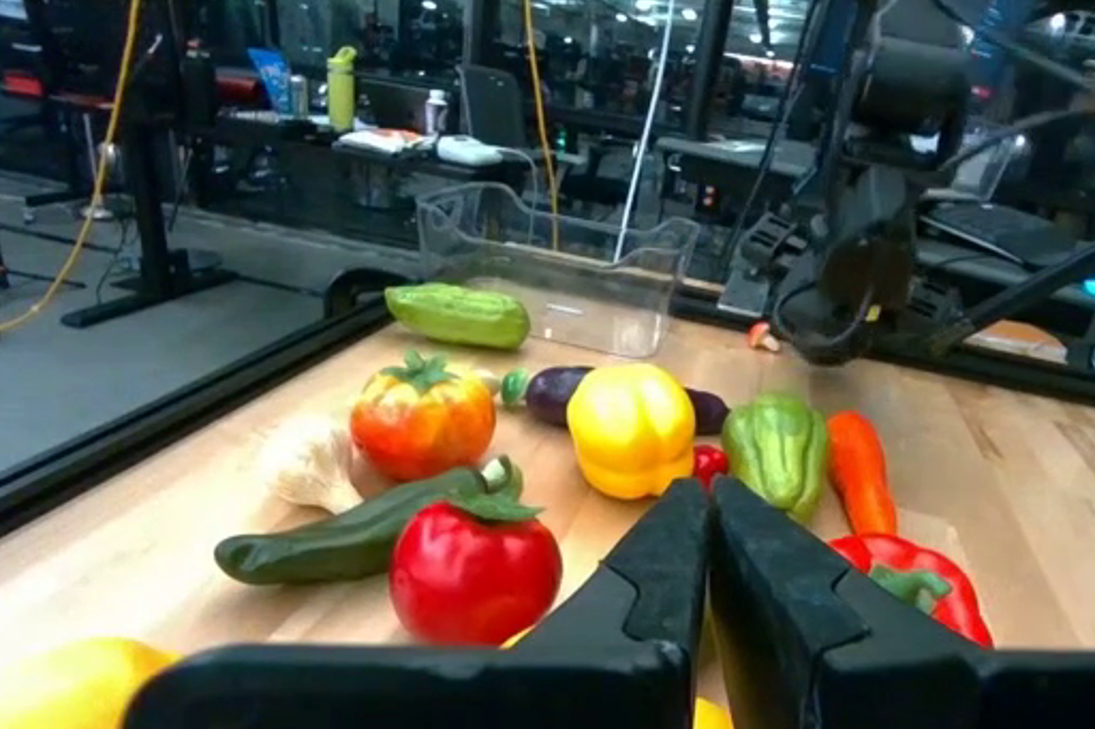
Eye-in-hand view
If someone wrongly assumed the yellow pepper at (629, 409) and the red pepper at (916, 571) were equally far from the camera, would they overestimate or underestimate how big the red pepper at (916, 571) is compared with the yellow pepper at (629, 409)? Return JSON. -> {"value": "overestimate"}
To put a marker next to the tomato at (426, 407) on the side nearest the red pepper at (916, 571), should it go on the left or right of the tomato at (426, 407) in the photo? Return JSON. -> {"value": "right"}
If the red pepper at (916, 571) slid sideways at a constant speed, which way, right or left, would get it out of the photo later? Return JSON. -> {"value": "left"}
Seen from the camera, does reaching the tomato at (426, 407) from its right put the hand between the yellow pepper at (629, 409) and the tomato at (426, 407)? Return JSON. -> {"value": "yes"}
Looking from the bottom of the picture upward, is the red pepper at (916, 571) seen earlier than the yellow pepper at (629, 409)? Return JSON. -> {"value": "yes"}
